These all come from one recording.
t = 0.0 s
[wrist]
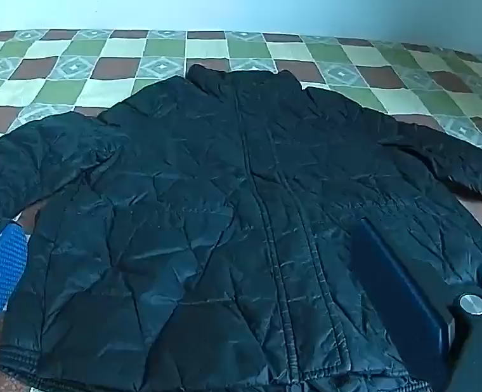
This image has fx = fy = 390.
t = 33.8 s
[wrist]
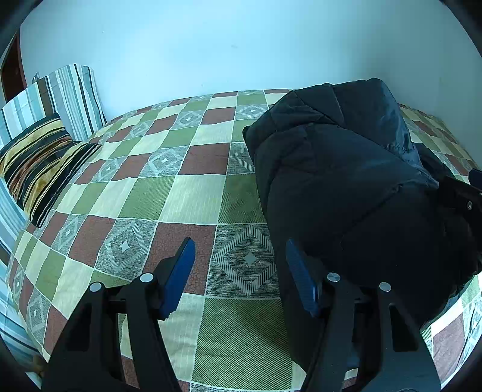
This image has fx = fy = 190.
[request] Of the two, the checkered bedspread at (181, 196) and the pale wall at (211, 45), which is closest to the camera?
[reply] the checkered bedspread
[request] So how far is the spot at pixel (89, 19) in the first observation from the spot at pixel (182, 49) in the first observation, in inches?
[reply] about 13.2 inches
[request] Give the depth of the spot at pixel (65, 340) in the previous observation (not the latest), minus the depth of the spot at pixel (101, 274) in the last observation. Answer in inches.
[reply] 4.0 inches
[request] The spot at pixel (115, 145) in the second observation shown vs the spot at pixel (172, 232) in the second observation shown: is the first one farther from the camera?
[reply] yes
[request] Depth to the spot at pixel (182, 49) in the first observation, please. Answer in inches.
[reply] about 35.3 inches
